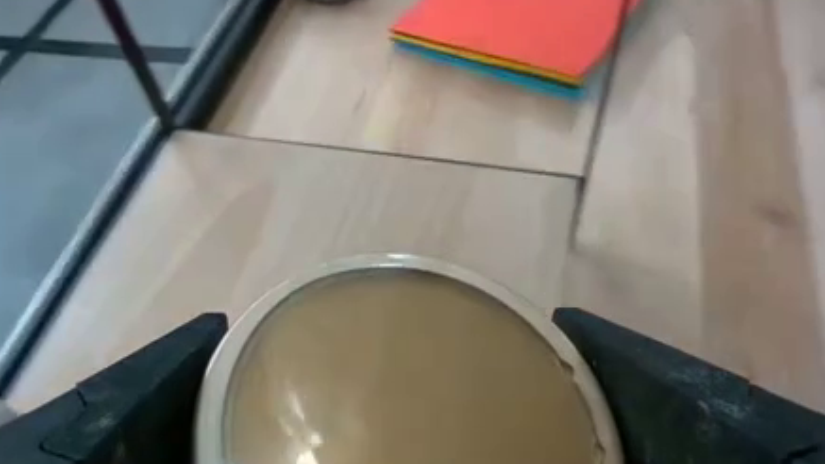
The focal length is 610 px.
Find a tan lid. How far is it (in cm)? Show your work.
Pixel: (406, 430)
Opposite edges: (201, 410), (606, 410)
Size in pixels = 606 - 201 = 405 px
Real size ≈ 5.6 cm
Distance = focal length × real size / size in pixels = 610 × 5.6 / 405 = 8.4 cm
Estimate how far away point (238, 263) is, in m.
0.262
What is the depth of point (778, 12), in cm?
36.3
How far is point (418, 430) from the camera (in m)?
0.087
